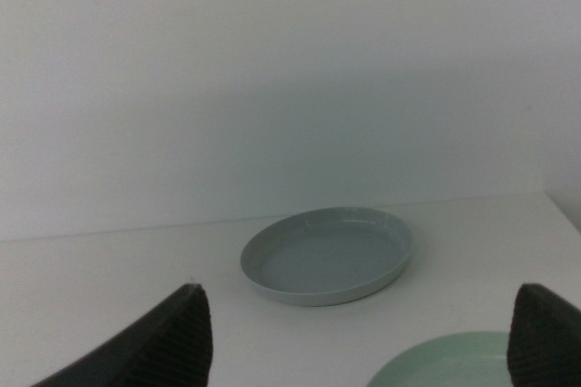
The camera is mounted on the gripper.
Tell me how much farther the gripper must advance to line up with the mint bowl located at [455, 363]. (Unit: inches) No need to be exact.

about 8 inches

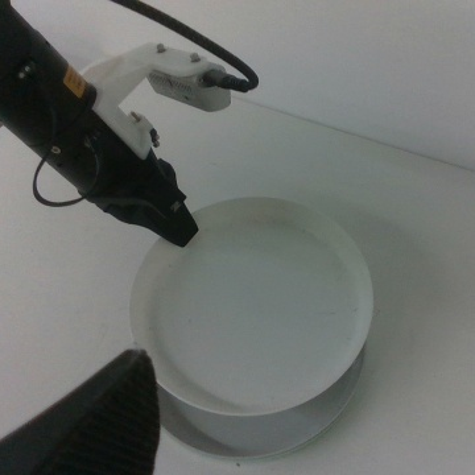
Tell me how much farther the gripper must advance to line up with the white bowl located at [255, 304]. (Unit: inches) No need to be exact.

about 14 inches

